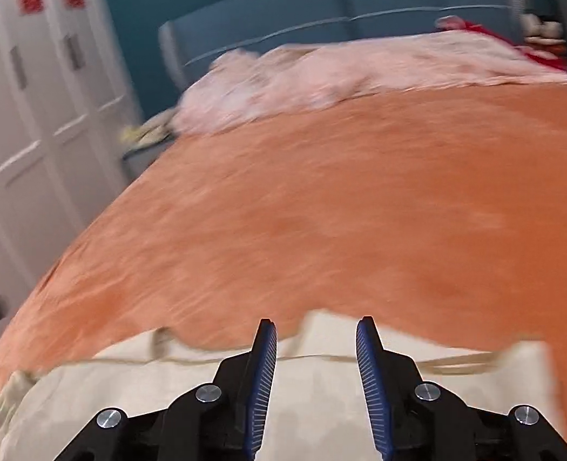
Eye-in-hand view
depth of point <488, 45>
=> 1.034 metres
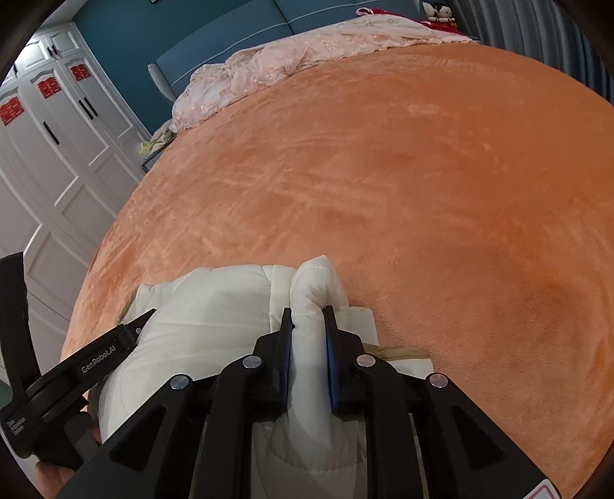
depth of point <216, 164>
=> 0.422 metres
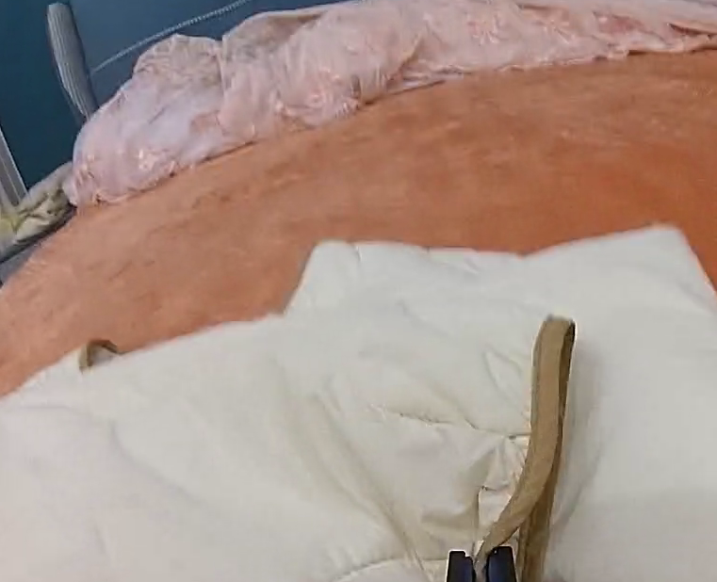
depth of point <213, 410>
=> 0.210 metres
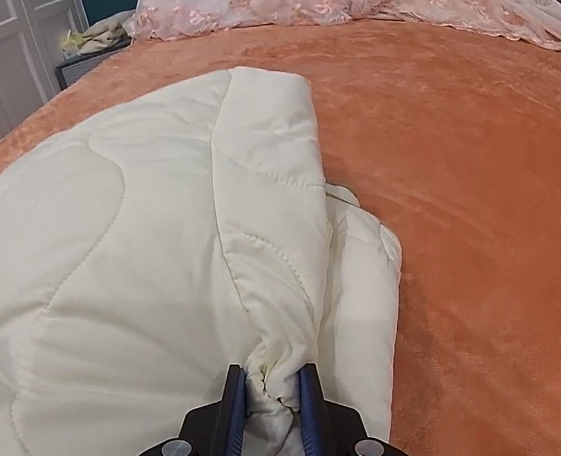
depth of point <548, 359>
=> 0.153 metres
